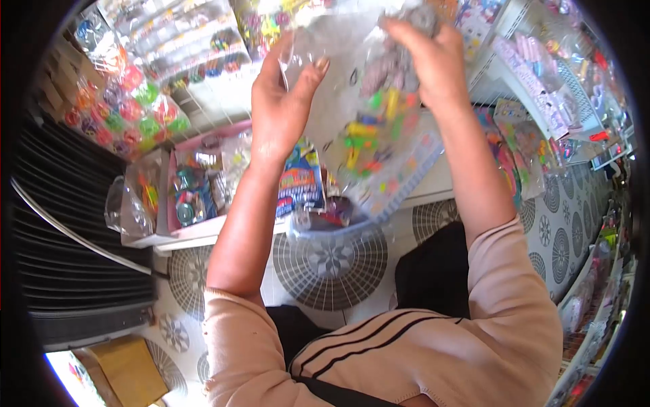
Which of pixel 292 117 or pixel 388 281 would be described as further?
pixel 388 281

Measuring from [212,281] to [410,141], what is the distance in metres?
0.516

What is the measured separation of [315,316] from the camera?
2.079 ft

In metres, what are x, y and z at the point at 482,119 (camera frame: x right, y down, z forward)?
(0.713, -0.404, 0.698)

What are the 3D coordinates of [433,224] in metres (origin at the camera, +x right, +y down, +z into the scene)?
(0.394, 0.064, 0.701)

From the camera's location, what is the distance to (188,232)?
1.702 ft

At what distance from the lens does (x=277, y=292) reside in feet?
2.116

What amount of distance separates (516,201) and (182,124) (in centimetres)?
127.9

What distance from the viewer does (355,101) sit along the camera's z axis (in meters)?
0.322

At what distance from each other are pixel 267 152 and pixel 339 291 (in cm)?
58.1

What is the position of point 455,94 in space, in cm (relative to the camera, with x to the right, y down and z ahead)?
(11.3, -10.0, 14.0)

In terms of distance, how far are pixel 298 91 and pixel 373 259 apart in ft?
2.016

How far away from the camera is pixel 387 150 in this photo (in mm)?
430

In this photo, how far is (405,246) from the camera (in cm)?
67.5

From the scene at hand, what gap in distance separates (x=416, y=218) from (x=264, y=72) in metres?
0.688

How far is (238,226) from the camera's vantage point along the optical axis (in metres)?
0.211

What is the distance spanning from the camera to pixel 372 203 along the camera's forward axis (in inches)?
19.88

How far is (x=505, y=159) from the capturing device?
0.616 meters

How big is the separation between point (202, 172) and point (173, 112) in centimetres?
20.7
